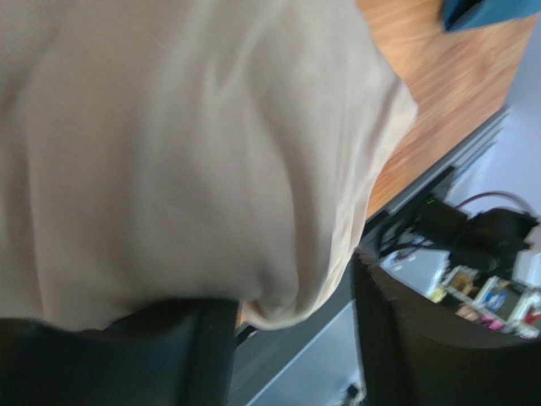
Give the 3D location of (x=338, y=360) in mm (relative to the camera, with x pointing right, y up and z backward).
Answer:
(112, -258, -591)

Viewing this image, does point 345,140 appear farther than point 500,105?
No

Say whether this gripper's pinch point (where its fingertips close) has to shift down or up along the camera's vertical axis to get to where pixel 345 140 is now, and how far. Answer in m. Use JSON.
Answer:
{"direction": "up", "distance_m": 0.045}

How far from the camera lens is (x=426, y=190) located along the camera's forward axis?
493 mm

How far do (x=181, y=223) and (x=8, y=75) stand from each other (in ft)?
0.218

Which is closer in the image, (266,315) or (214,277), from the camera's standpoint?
(214,277)

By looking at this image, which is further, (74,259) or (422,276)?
(422,276)

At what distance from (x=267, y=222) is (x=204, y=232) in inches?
0.80

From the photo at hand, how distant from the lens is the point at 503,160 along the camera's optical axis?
0.687 meters

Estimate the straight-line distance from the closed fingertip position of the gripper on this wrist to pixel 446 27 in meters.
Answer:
0.286

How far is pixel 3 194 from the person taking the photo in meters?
0.118

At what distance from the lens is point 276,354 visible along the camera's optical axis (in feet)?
1.315

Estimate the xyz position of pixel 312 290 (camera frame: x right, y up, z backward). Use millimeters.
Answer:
(15, -31, -127)

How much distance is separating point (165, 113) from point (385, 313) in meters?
0.080

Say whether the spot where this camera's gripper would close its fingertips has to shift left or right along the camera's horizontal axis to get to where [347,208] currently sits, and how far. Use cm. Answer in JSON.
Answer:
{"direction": "right", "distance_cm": 1.9}

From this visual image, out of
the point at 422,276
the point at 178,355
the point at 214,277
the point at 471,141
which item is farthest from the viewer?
the point at 422,276

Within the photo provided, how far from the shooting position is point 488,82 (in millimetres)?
485

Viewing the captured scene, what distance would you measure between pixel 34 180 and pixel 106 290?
0.122 ft

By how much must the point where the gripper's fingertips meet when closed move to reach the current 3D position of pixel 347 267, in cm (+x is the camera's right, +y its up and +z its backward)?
(8.2, -5.7, -28.4)

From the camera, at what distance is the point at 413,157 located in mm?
420

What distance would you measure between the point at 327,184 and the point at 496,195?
28.92 inches

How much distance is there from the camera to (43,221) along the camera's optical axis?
0.358ft

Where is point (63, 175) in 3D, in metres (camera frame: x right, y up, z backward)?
(-0.058, 0.008, -0.108)

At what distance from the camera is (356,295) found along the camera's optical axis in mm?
126

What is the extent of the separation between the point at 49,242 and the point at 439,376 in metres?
0.106

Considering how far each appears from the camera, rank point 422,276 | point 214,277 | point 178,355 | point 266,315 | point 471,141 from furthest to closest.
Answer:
point 422,276, point 471,141, point 266,315, point 214,277, point 178,355

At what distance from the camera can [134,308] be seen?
11.1 centimetres
